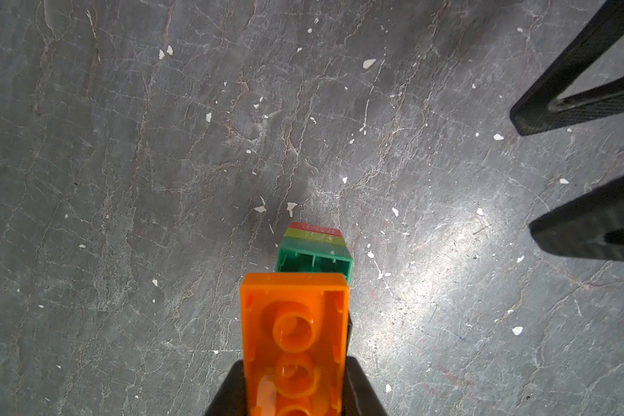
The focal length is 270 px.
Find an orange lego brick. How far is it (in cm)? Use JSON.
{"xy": [293, 305], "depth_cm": 8.0}
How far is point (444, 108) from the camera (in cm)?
19.0
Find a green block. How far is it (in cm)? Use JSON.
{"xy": [304, 256], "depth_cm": 11.4}
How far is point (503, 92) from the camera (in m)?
0.19
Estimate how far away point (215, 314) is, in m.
0.23
